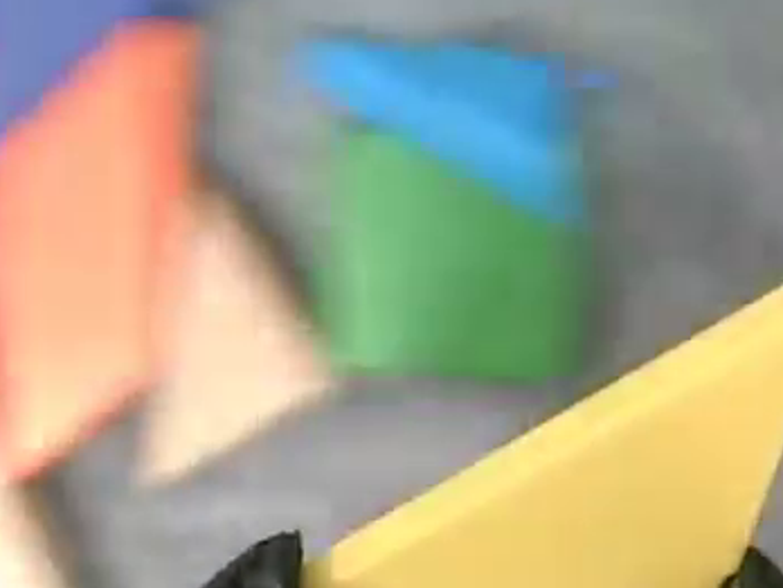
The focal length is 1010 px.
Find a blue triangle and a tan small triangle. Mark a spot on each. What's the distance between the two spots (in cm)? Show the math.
Blue triangle: pixel (491, 109), depth: about 14.0 cm
Tan small triangle: pixel (241, 354), depth: about 14.9 cm
Offset across the image: about 4.9 cm
Depth offset = 14.9 - 14.0 = 0.9 cm
Total distance = sqrt(offset across the image^2 + depth offset^2) = sqrt(4.9^2 + 0.9^2) = 5.0 cm
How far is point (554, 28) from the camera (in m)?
0.142
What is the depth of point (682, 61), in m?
0.143
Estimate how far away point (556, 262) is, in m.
0.146
